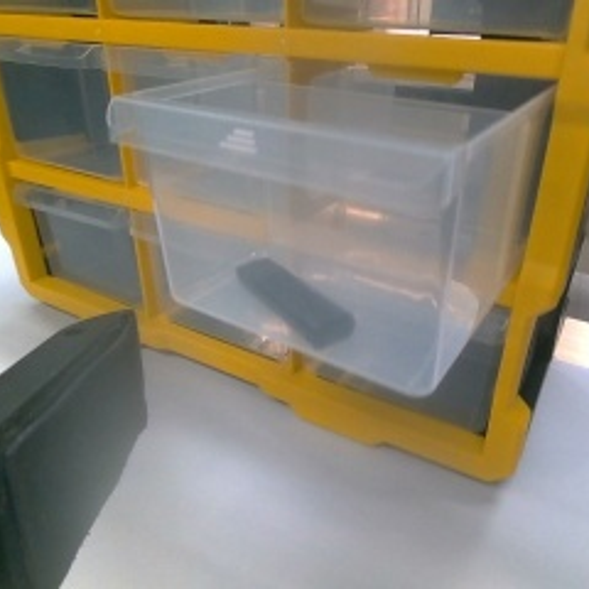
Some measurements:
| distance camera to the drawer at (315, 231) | 17 centimetres. |
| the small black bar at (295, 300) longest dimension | 5 centimetres. |
